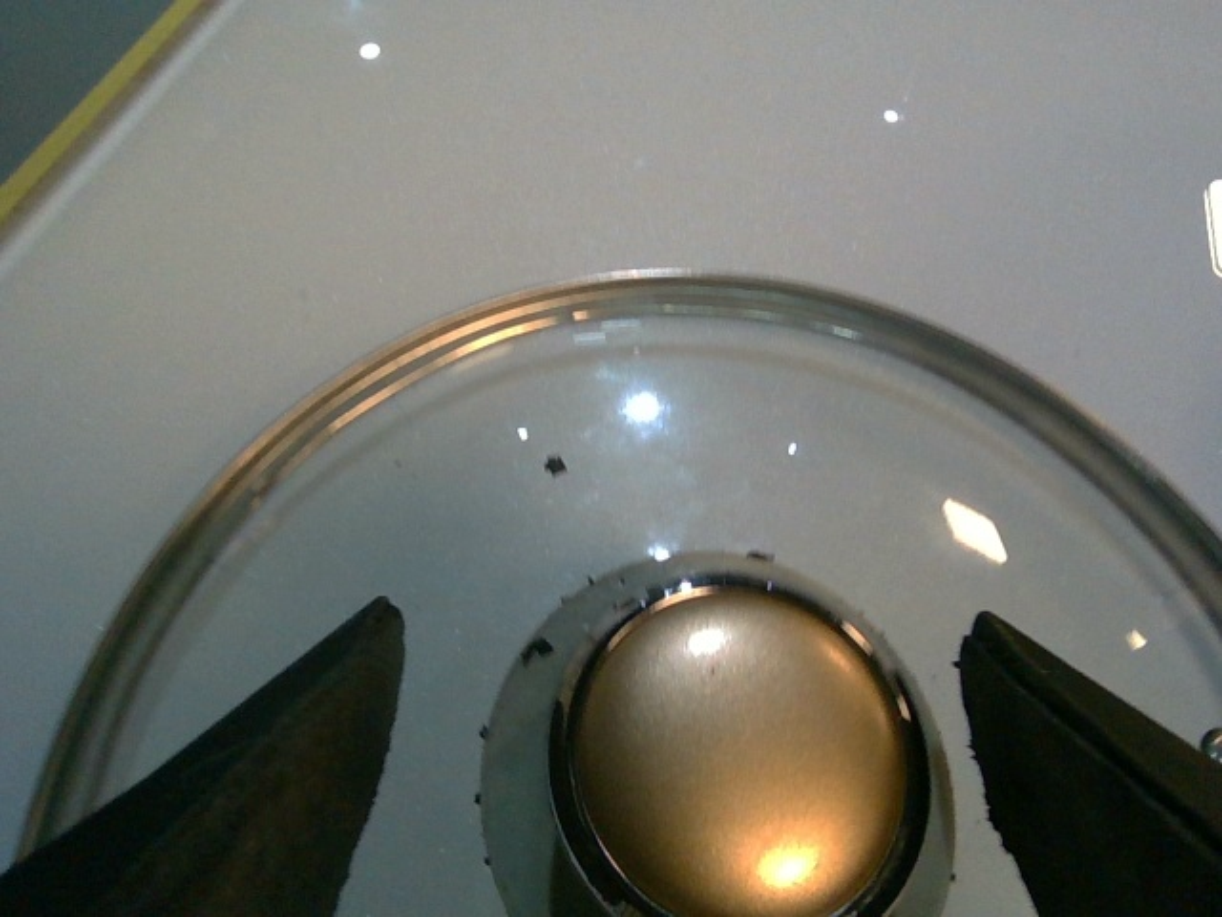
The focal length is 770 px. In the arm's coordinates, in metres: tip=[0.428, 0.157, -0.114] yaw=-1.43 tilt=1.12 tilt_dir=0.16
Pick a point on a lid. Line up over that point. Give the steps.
Lid: at (384, 497)
Going straight down, the gripper lands at: (676, 630)
Offset right in the picture ≈ -0.061 m
Offset up in the picture ≈ 0.053 m
Picture right, in the arm's axes = (cos(yaw), sin(yaw)) = (cos(-1.43), sin(-1.43)) = (0.140, -0.990)
Picture up, in the arm's axes = (-sin(yaw), cos(yaw)) = (0.990, 0.140)
Move = offset right × picture right + offset up × picture up = -0.061 × (0.140, -0.990) + 0.053 × (0.990, 0.140) = (0.044, 0.068) m
Goal = tip + move = (0.428, 0.157) + (0.044, 0.068) = (0.472, 0.225) m
Distance to move = √(0.044² + 0.068²) = 0.081 m
Lined up already (within 0.02 m)? 0.081 ≥ 0.02, so no
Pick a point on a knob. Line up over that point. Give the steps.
Knob: at (743, 755)
Going straight down, the gripper lands at: (676, 630)
Offset right in the picture ≈ 0.006 m
Offset up in the picture ≈ -0.018 m
Picture right, in the arm's axes = (cos(yaw), sin(yaw)) = (cos(-1.43), sin(-1.43)) = (0.140, -0.990)
Picture up, in the arm's axes = (-sin(yaw), cos(yaw)) = (0.990, 0.140)
Move = offset right × picture right + offset up × picture up = 0.006 × (0.140, -0.990) + (-0.018) × (0.990, 0.140) = (-0.017, -0.008) m
Goal = tip + move = (0.428, 0.157) + (-0.017, -0.008) = (0.411, 0.149) m
Distance to move = √((-0.017)² + (-0.008)²) = 0.019 m
Lined up already (within 0.02 m)? 0.019 < 0.02, so yes
